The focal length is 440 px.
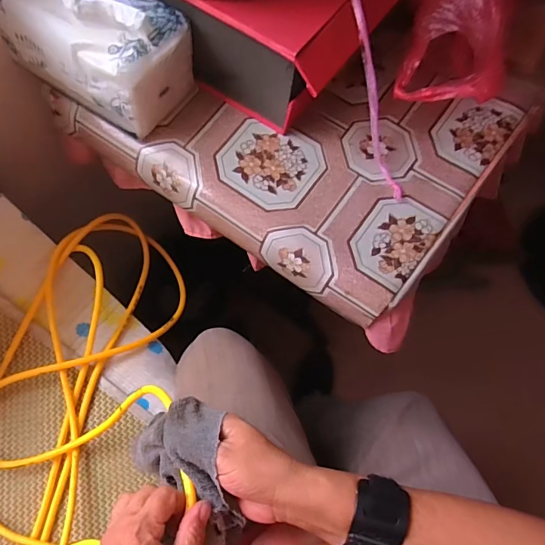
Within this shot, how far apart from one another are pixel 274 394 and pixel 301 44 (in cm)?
32.9

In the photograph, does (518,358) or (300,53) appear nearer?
(300,53)

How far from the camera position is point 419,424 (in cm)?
58.3

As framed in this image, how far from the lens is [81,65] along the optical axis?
0.400 metres

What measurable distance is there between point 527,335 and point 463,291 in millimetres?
194

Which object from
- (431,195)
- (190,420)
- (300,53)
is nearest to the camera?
(190,420)

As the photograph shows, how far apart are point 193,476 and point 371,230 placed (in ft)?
0.891

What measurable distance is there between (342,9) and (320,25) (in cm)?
2.7

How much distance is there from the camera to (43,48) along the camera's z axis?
1.347 ft

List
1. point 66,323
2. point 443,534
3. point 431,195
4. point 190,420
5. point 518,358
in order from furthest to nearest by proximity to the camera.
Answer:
1. point 518,358
2. point 66,323
3. point 431,195
4. point 190,420
5. point 443,534

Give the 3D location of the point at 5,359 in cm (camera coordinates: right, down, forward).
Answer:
(-31.8, 10.3, 47.2)

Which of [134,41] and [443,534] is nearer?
[443,534]

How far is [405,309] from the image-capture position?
42.4cm

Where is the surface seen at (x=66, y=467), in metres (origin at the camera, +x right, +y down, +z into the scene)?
(-0.231, 0.219, 0.436)

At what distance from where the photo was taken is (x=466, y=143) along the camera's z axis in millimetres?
474

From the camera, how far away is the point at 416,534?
29.0 cm

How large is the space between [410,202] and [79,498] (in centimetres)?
46.2

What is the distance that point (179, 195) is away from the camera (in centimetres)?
44.5

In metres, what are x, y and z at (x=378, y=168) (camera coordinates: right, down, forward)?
(0.097, -0.093, 0.453)

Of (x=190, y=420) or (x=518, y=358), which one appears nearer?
(x=190, y=420)

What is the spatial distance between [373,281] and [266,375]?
16.2 centimetres

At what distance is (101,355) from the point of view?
1.624 feet

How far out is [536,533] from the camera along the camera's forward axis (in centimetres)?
28.3
